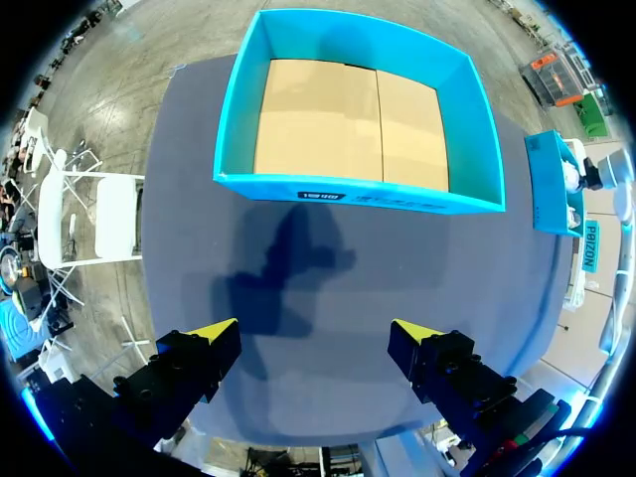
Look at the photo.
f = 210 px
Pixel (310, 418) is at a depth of 36.7 cm.
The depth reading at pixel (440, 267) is 35.3 cm.
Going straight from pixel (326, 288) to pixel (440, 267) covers 22.5 cm.
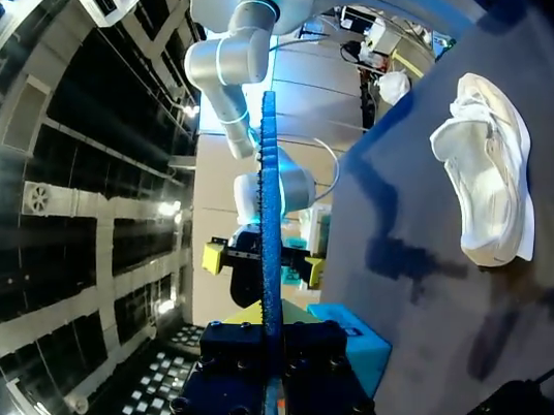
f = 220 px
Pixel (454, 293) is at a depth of 25.6 cm.
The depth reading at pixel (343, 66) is 228.1 cm.
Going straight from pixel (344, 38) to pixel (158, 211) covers 661.7 cm.
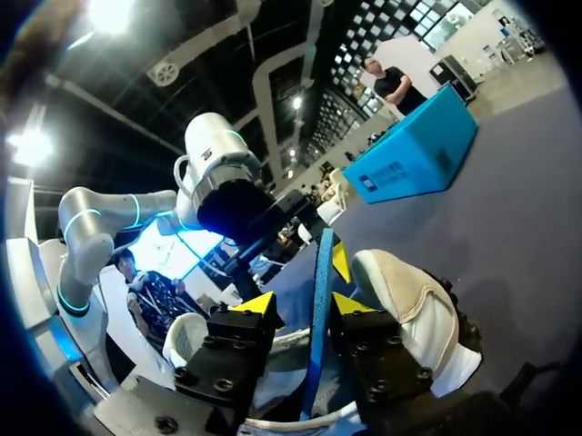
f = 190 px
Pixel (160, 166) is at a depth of 450.4 cm.
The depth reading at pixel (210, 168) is 22.4 cm.
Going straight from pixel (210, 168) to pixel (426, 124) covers 38.0 cm.
